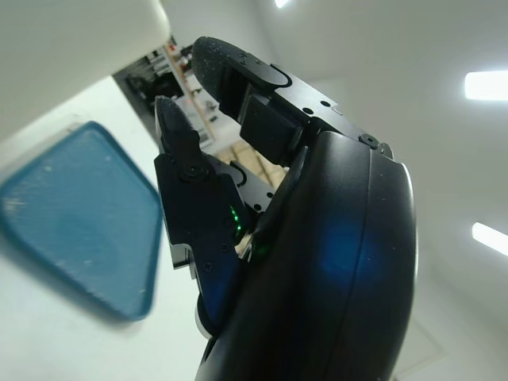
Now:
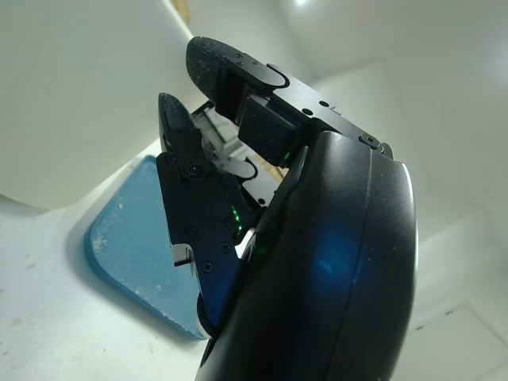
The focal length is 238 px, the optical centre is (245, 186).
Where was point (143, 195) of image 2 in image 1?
[79, 163]
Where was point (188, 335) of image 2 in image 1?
[117, 314]
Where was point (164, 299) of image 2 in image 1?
[93, 276]
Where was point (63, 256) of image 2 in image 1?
out of view
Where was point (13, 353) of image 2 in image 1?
out of view
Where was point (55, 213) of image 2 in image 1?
out of view
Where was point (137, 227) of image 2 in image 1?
[67, 195]
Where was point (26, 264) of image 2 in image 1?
out of view
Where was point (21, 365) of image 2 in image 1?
out of view
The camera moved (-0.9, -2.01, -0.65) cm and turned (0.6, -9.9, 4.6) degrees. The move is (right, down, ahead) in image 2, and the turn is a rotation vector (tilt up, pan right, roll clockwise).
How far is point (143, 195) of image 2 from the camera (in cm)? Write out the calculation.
In image 1: (79, 163)
Lens distortion: small
With the camera's turn undone = (79, 163) rotated by (-0.6, 9.9, -4.6) degrees = (133, 178)
Disparity in y = 178 - 195 = -17 px
Pixels from centre = 178 - 186 = -8 px
Depth = (focal length * move down - pixels from centre * move ahead) / disparity = (238 * (-2.01) - (-8) * (-0.65)) / (-17) = (-478.38 - 5.2) / (-17) = -483.58 / (-17) = 28.4 cm
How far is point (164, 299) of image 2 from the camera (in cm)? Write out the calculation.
In image 1: (93, 276)
Lens distortion: small
With the camera's turn undone = (93, 276) rotated by (-0.6, 9.9, -4.6) degrees = (152, 280)
Disparity in y = 280 - 299 = -19 px
Pixels from centre = 280 - 186 = 94 px
Depth = (focal length * move down - pixels from centre * move ahead) / disparity = (238 * (-2.01) - 94 * (-0.65)) / (-19) = (-478.38 - (-61.1)) / (-19) = -417.28 / (-19) = 22.0 cm
